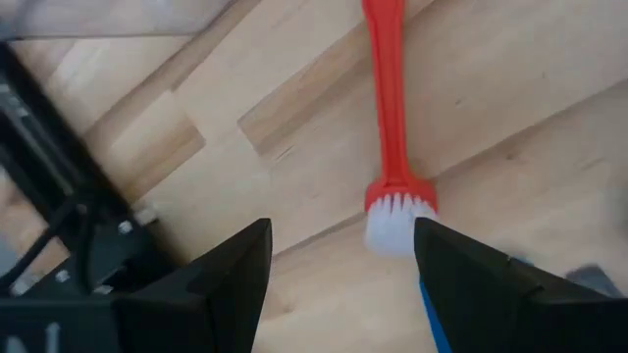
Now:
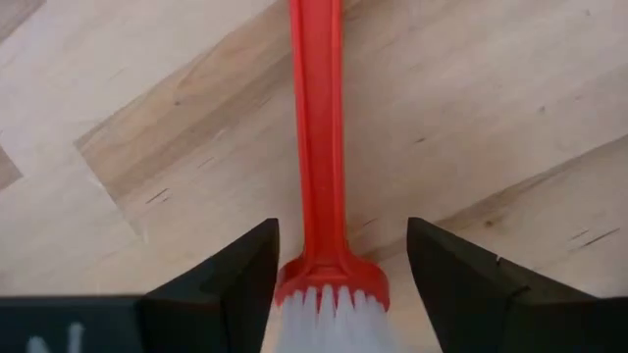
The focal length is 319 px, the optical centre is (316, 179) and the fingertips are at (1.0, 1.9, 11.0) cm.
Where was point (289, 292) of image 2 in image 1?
[373, 199]
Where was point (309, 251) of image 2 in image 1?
[385, 173]
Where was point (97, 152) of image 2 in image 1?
[250, 125]
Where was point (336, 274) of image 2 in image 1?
[402, 186]
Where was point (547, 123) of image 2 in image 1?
[547, 83]
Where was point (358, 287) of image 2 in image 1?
[417, 194]
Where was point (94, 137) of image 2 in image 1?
[249, 116]
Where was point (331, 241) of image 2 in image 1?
[397, 165]
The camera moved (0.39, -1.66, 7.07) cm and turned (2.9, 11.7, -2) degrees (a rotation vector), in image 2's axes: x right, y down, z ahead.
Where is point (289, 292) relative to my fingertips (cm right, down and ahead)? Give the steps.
Same point in image 1: (373, 199)
Lens distortion: small
Corrected for the turn = (373, 199) rotated by (-2.9, -11.7, 2) degrees = (306, 216)
Shift in y = 216 - 292 = -76 px
Pixels from centre = 216 - 179 = 37 px
Depth = (focal length * move down - pixels from centre * move ahead) / shift = (319 * (-1.66) - 37 * 7.07) / (-76) = (-529.54 - 261.59) / (-76) = -791.13 / (-76) = 10.4 cm
Right of the camera = (x - centre x) * depth / focal length = (289 - 316) * 10.4 / 319 = -0.9 cm
Down from the camera = (y - centre y) * depth / focal length = (292 - 179) * 10.4 / 319 = 3.7 cm
Offset = (right, down, depth) - fingertips = (-0.9, 3.7, 10.4) - (1.0, 1.9, 11.0) = (-1.9, 1.8, -0.6) cm
Between the fingers? maybe
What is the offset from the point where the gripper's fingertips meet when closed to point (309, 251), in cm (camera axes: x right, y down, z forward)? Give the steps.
Same point in image 1: (385, 173)
Lens distortion: small
Corrected for the turn = (385, 173) rotated by (-2.9, -11.7, 2) degrees = (319, 190)
Shift in y = 190 - 251 = -61 px
Pixels from centre = 190 - 179 = 11 px
Depth = (focal length * move down - pixels from centre * move ahead) / shift = (319 * (-1.66) - 11 * 7.07) / (-61) = (-529.54 - 77.77) / (-61) = -607.31 / (-61) = 10.0 cm
Right of the camera = (x - centre x) * depth / focal length = (309 - 316) * 10.0 / 319 = -0.2 cm
Down from the camera = (y - centre y) * depth / focal length = (251 - 179) * 10.0 / 319 = 2.3 cm
Offset = (right, down, depth) - fingertips = (-0.2, 2.3, 10.0) - (1.0, 1.9, 11.0) = (-1.2, 0.4, -1.0) cm
Between the fingers? yes
